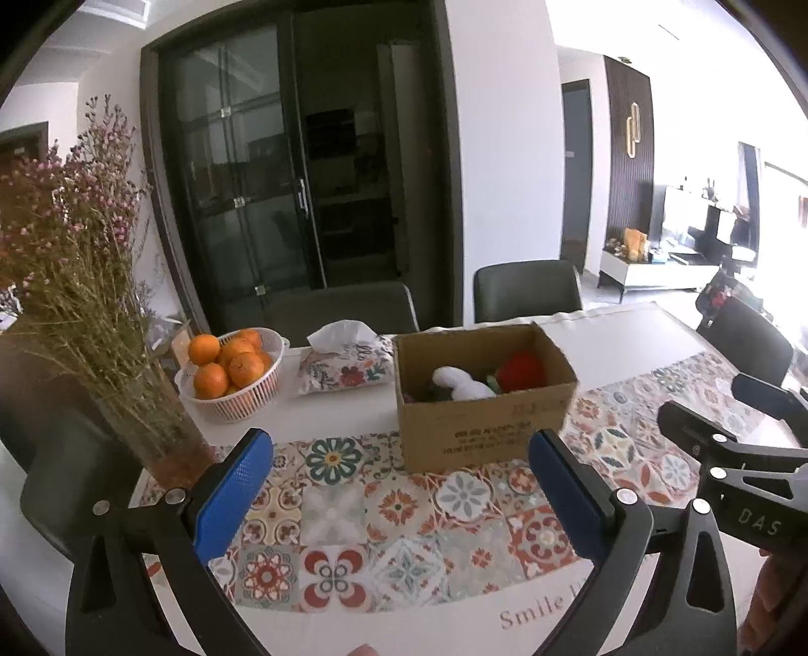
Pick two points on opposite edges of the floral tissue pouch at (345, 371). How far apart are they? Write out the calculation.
Physical size ≈ 8.1 cm
Endpoints: (342, 346), (348, 387)
Size in pixels = √((348 - 342)² + (387 - 346)²) = 41 px
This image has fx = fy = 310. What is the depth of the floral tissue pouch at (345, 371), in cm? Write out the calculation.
Depth = focal length · physical size / size in pixels = 310 · 8.1 / 41 = 61.2 cm
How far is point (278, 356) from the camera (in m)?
0.596
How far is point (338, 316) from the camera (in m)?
0.741
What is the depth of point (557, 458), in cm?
8.8
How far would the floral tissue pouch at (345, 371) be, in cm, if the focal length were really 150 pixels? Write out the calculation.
Depth = focal length · physical size / size in pixels = 150 · 8.1 / 41 = 29.6 cm
